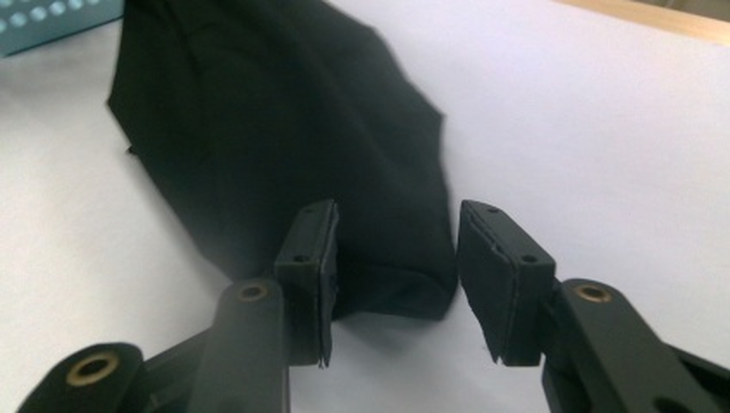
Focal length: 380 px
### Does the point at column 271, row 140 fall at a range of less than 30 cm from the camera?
yes

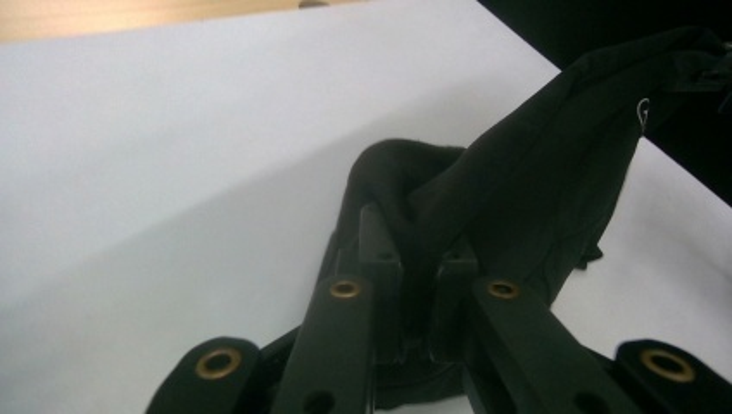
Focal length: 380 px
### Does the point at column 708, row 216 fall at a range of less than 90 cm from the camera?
yes

